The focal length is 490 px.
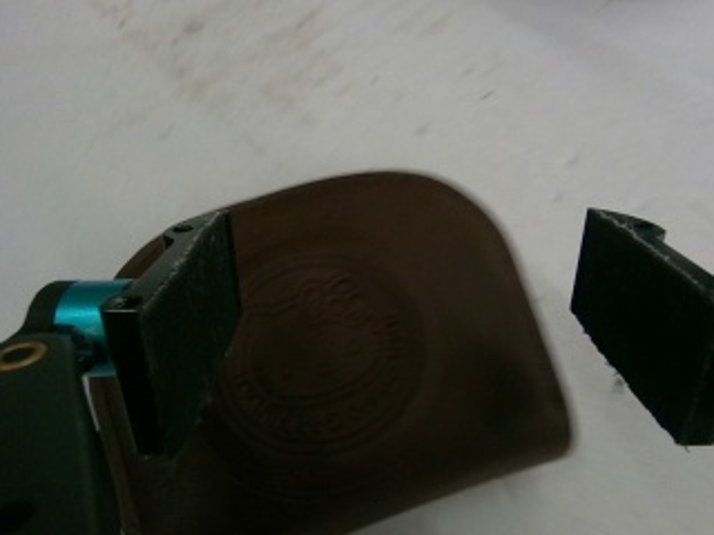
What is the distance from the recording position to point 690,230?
0.160 metres

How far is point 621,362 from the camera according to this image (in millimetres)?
92

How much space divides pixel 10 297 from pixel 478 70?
18.6 centimetres

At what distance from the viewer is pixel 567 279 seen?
15.2 cm

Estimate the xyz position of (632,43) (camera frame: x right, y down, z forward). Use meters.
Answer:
(0.118, -0.096, 0.204)

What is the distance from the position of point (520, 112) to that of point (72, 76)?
178 millimetres

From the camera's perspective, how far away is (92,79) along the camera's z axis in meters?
0.195

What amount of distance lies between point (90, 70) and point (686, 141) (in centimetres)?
23.5

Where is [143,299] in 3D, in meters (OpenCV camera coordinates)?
(-0.031, 0.005, 0.070)

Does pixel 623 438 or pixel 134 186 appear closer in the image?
pixel 623 438

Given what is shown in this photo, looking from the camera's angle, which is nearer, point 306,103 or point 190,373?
point 190,373

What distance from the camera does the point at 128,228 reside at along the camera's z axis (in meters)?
0.162

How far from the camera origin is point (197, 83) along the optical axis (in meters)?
0.193

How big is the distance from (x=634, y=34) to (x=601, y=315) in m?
0.171

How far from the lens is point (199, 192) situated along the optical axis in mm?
168

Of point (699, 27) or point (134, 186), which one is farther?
point (699, 27)

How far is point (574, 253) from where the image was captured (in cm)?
15.7

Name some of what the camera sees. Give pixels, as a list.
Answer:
- pouch [364, 357]
